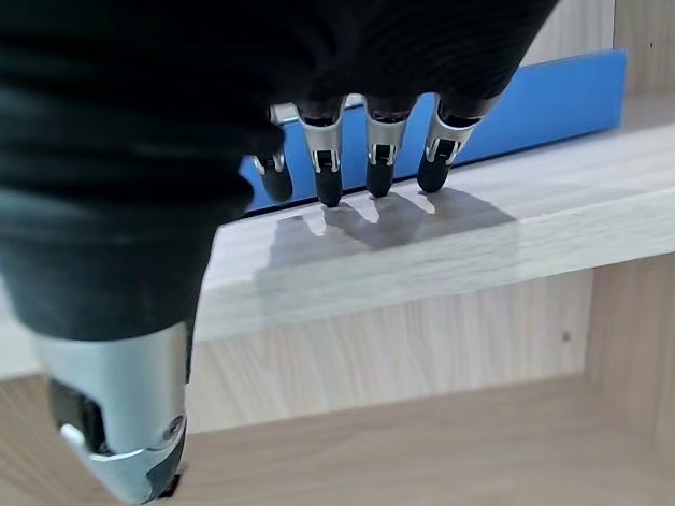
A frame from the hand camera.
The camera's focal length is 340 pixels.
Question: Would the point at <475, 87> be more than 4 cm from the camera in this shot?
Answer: Yep.

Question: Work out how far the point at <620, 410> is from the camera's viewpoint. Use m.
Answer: Approximately 0.322 m.

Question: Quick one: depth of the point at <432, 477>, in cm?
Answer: 30.7 cm.

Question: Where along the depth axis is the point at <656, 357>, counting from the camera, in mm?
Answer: It's 270 mm away.

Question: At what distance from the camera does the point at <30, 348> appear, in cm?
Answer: The camera is 12.1 cm from the point at <30, 348>.

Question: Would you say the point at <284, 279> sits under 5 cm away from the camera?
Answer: Nope.

